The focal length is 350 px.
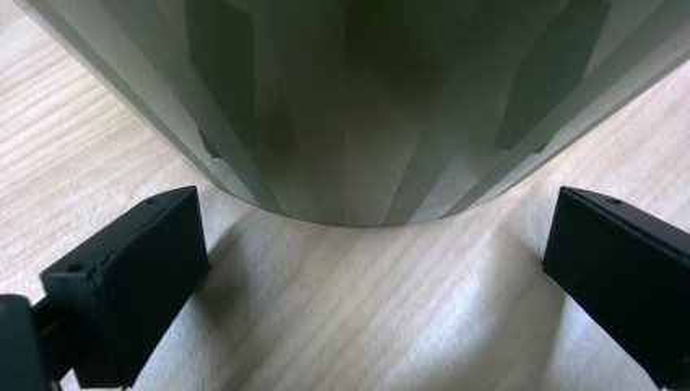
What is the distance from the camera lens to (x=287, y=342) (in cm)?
8.7

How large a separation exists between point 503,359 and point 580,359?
0.019 metres

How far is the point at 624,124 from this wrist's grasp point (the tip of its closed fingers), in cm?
8.5

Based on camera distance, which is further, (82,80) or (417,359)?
(82,80)

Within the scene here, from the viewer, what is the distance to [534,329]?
88 mm

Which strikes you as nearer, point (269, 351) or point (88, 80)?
point (269, 351)

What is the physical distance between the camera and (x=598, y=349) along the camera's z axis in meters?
0.086

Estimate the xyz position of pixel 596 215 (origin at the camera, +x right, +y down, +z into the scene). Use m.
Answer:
(0.051, 0.004, 0.071)

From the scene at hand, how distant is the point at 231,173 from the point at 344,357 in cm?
5.2

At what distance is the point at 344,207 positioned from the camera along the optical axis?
0.286 feet

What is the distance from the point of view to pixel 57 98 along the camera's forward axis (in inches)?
4.71

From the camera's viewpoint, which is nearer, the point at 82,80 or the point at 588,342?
the point at 588,342

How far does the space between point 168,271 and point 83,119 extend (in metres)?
0.080

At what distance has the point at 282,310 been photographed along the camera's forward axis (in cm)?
9.0

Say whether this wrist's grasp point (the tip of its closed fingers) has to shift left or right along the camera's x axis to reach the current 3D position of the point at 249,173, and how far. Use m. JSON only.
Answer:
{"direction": "left", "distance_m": 0.032}

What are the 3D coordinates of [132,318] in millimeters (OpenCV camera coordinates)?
(-36, 21, 60)

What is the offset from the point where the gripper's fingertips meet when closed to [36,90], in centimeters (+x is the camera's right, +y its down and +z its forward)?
(-11.7, -4.3, 0.9)

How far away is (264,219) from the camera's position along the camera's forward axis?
0.101m

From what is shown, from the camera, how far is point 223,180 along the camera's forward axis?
85 mm

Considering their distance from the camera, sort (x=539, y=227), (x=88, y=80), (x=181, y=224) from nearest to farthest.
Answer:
(x=181, y=224) < (x=539, y=227) < (x=88, y=80)

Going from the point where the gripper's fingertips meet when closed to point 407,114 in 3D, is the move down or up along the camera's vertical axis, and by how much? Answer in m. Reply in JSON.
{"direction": "up", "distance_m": 0.019}

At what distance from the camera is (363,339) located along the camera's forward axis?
0.287ft

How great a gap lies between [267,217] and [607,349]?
3.67 inches

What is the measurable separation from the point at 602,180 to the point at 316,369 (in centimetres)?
9.8

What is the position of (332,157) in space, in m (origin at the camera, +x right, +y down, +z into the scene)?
(-0.002, -0.007, 0.066)

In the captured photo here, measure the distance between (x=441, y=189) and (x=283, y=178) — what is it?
35mm

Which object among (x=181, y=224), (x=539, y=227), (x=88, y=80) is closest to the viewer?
(x=181, y=224)
